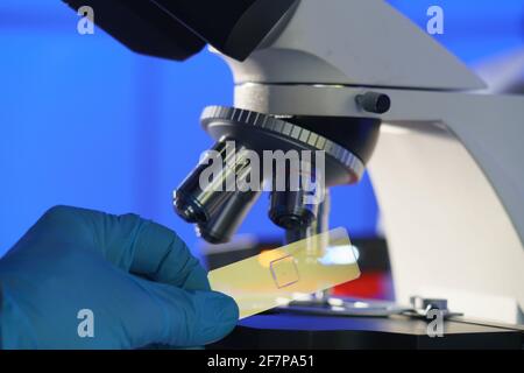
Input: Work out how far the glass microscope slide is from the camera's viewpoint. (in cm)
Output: Close to 48.3 cm.
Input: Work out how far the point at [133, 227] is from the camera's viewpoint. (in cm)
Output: Close to 43.7 cm.
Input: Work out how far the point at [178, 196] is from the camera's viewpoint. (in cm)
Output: Close to 46.2 cm.
